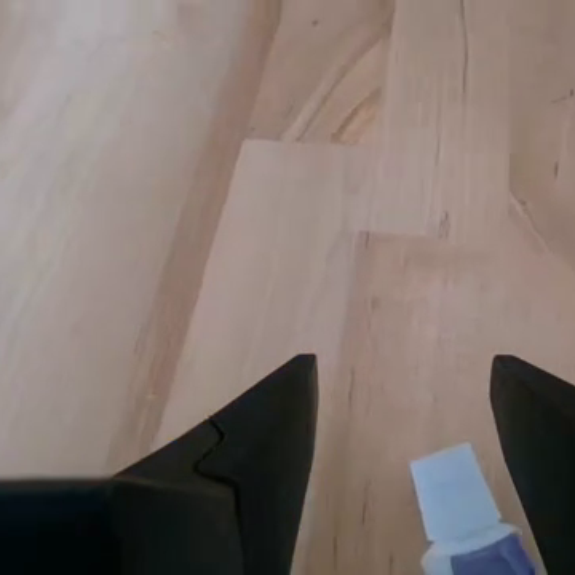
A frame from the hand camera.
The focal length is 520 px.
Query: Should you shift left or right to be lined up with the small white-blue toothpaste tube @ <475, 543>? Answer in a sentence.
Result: Relative to my fingers, the small white-blue toothpaste tube @ <475, 543> is on my right.
